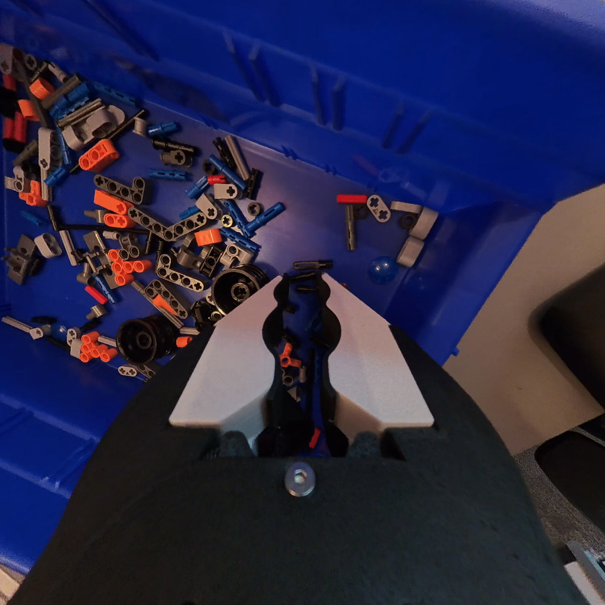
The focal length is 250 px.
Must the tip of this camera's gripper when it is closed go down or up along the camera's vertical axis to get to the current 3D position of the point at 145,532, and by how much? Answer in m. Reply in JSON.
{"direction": "down", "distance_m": 0.054}

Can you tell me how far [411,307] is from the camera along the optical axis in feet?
0.407

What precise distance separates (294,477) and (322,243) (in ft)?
0.392

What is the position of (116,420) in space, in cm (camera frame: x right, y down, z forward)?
(-4.6, 2.9, 6.3)

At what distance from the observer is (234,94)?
0.301 ft

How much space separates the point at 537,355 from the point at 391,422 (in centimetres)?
14.4

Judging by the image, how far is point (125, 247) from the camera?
0.160 metres

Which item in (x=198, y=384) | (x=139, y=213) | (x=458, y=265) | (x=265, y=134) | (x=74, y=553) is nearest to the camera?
(x=74, y=553)

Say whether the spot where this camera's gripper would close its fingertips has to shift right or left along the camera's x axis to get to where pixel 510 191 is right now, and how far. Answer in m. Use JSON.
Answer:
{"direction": "right", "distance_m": 0.067}

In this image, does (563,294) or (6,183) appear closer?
(563,294)

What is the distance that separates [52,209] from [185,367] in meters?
0.171

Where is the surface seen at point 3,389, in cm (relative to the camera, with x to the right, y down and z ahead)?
(-18.6, 5.5, 15.8)

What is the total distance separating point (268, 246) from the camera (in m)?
0.153

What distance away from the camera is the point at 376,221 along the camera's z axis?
0.461 feet

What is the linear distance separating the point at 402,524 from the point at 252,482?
2.7cm

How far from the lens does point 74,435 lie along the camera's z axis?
0.152 meters

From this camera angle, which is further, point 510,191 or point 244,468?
point 510,191

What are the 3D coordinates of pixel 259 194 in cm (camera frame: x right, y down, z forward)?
(-2.5, -6.2, 14.6)

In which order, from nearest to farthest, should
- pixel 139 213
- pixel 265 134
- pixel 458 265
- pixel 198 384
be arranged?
pixel 198 384
pixel 458 265
pixel 265 134
pixel 139 213

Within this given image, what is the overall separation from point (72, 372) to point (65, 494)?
0.086 meters

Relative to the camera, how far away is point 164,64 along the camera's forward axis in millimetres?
90

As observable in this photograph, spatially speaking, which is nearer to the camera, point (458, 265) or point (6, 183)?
point (458, 265)

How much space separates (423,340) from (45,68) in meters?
0.240

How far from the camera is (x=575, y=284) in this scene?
0.445ft

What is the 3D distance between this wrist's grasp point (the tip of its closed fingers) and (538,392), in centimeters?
16.0

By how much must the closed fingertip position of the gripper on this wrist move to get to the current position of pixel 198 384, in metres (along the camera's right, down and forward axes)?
(-0.030, 0.039, -0.079)

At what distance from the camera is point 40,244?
0.548 feet
